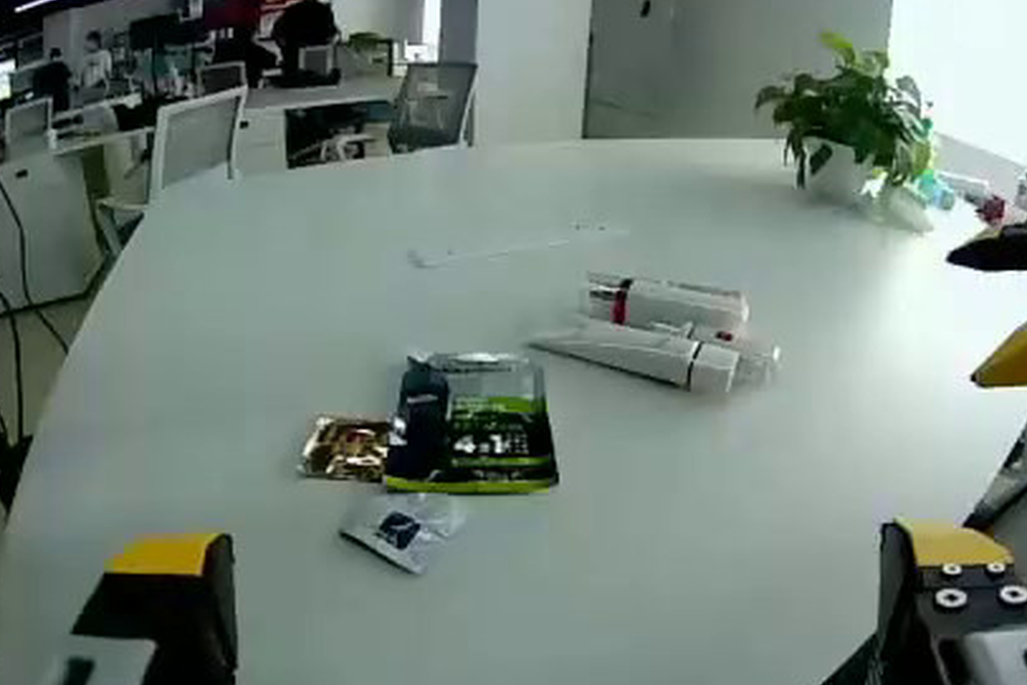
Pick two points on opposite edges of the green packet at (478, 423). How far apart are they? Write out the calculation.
Real span ≈ 11.5 cm
Edge pixels: (393, 423), (547, 423)
Span in pixels = 547 - 393 = 154 px
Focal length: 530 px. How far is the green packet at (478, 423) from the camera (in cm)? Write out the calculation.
Depth = focal length · real span / span in pixels = 530 · 11.5 / 154 = 39.6 cm
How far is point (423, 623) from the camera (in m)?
0.236
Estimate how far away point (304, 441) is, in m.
0.350
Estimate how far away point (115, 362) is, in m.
0.395
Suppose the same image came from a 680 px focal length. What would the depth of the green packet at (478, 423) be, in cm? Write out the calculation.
Depth = focal length · real span / span in pixels = 680 · 11.5 / 154 = 50.8 cm
